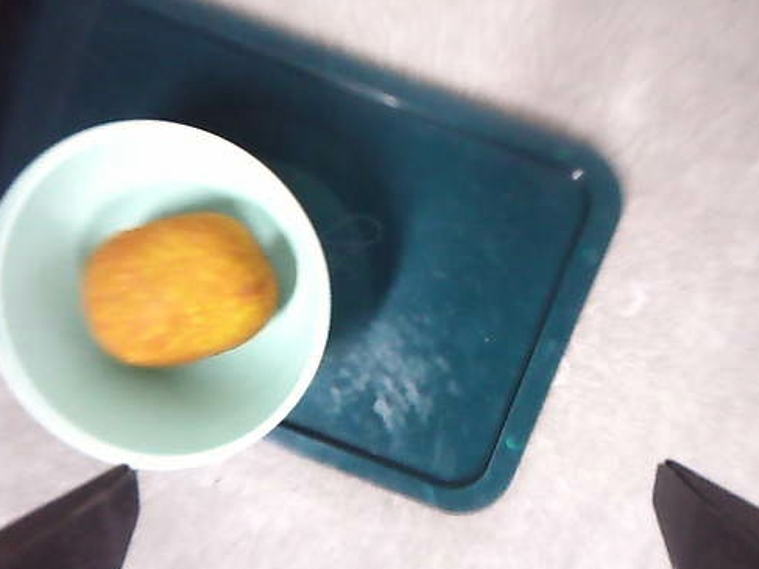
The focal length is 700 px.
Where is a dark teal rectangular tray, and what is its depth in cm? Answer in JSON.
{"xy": [465, 223], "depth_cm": 28.9}
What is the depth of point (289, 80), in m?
0.286
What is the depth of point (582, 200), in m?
0.284
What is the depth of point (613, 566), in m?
0.306
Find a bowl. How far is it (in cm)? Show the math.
Pixel: (111, 178)
Edges: (155, 120), (155, 468)
Size in pixels = 468 − 120 = 348 px
Physical size ≈ 12.0 cm
Distance = focal length × physical size ÷ size in pixels = 700 × 12.0 ÷ 348 = 24.1 cm
